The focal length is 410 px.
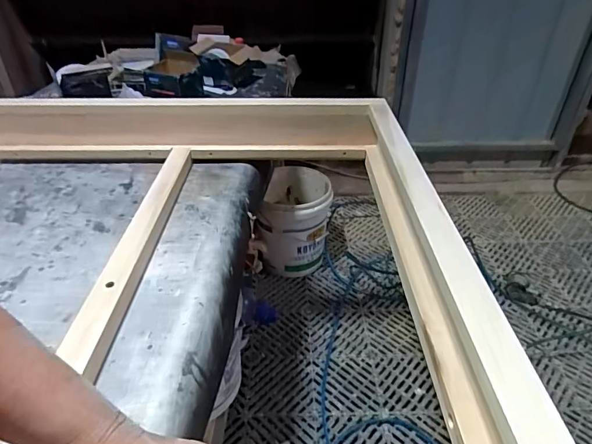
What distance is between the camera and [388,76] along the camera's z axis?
1959mm

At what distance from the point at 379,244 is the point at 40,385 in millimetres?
1594

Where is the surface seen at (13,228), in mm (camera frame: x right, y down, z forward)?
(-541, 13, 784)

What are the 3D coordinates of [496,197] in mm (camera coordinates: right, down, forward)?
(996, -120, 2030)

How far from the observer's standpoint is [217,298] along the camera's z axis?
0.65m

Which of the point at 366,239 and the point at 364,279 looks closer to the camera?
the point at 364,279

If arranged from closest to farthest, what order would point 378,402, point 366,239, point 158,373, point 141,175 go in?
point 158,373, point 141,175, point 378,402, point 366,239

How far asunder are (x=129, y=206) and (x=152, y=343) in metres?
0.38

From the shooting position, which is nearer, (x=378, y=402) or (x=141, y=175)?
(x=141, y=175)

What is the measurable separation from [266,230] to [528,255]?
1.11 meters

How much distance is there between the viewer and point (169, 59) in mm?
1329

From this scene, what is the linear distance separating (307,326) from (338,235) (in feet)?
1.81

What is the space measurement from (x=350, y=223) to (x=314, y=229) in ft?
1.47

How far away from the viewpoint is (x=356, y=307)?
1499 millimetres

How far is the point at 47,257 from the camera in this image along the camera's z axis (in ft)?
2.33

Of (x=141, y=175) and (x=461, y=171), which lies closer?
(x=141, y=175)

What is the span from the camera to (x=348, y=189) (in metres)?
2.18

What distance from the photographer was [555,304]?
1485 mm

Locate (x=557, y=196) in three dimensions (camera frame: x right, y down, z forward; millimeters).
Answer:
(1299, -125, 2030)

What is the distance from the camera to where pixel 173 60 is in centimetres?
132.7

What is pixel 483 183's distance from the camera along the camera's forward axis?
6.986 feet

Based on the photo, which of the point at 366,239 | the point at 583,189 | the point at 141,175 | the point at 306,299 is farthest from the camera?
the point at 583,189

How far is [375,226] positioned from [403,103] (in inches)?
27.42
